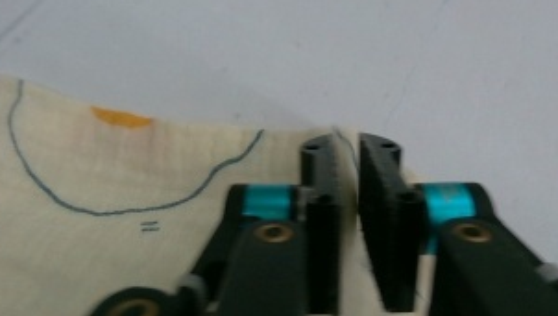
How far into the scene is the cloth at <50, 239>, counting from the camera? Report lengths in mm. About 122 millimeters.
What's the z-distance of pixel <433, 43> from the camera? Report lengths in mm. About 159 millimeters.
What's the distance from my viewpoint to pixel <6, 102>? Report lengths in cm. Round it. About 14 centimeters.
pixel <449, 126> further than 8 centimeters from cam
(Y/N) Y.
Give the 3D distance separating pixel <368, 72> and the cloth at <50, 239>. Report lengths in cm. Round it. About 12 centimeters.
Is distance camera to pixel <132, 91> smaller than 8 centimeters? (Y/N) N.
